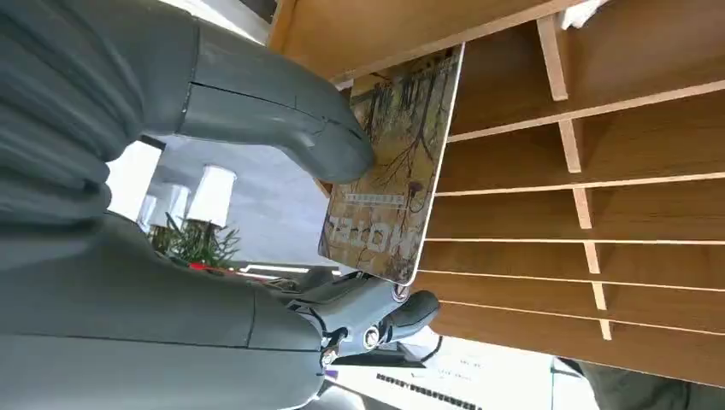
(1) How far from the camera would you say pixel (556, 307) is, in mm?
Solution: 187 mm.
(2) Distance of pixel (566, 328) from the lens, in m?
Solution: 0.202 m.
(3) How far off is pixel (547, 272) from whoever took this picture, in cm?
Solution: 16.9 cm.
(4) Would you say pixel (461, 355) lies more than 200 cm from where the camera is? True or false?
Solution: True.
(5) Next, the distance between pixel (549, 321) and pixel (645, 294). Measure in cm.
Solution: 5.7 cm.
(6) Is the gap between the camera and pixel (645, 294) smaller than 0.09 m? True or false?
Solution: False.
